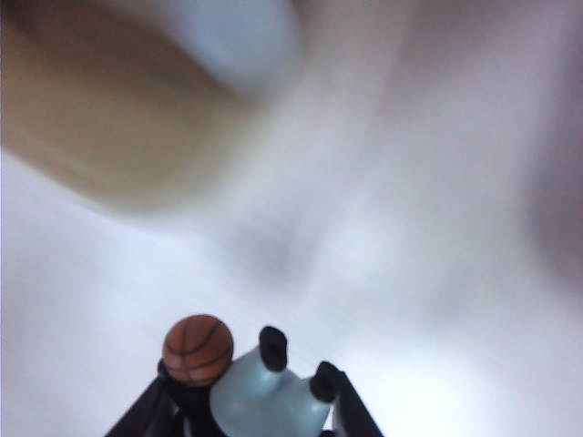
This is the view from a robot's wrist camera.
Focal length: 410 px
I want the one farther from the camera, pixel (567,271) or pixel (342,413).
Pixel (567,271).
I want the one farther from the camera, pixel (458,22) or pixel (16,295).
Pixel (16,295).
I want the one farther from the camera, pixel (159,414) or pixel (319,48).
Pixel (319,48).
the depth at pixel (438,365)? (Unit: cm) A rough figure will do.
14 cm.
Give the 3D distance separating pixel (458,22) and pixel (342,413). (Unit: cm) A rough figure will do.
10 cm.
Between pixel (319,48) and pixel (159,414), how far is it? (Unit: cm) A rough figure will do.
10 cm.
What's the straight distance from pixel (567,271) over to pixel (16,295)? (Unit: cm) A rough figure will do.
23 cm.
